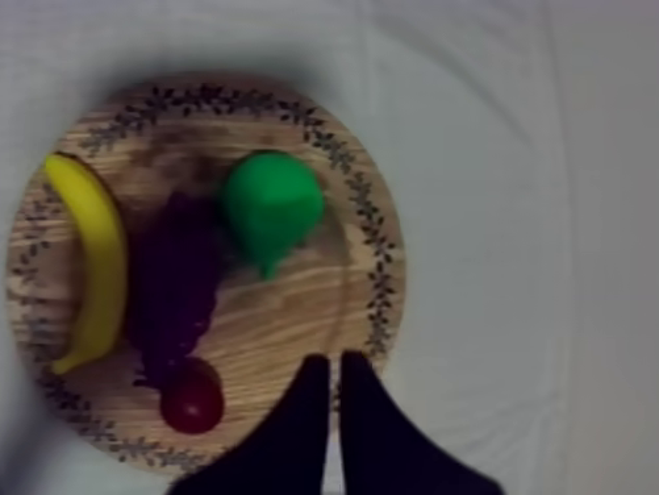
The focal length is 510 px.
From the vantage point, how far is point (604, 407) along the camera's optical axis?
49.3 centimetres

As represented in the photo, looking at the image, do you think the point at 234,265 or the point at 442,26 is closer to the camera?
the point at 234,265

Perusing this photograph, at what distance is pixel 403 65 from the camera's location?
1.411ft

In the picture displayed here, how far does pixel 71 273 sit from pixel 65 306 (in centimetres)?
2.5

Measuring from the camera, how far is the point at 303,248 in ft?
1.334

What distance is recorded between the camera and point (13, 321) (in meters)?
0.325

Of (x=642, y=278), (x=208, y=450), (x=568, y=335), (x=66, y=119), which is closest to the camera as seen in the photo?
(x=66, y=119)

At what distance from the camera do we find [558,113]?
0.487 metres

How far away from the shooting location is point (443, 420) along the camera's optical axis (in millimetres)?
465

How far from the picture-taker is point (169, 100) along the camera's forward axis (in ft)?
1.178

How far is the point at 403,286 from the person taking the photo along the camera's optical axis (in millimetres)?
424

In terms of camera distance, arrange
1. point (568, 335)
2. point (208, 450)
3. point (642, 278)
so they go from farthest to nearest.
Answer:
point (568, 335) > point (642, 278) > point (208, 450)

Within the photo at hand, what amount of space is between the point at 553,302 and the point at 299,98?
331 mm

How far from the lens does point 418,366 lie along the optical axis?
1.481 feet

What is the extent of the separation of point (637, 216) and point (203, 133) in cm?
40.5

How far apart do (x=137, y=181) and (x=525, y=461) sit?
1.592 ft

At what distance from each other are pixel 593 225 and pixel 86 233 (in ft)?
1.548

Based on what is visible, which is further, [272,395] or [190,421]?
[272,395]

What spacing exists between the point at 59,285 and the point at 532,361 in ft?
1.473

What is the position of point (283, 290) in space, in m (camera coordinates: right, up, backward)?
(-0.036, -0.034, -0.403)

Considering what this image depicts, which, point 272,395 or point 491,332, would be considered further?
point 491,332

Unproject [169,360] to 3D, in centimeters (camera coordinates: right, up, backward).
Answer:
(-11.2, -7.8, -33.9)

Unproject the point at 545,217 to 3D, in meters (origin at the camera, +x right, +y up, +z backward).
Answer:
(0.219, 0.030, -0.489)
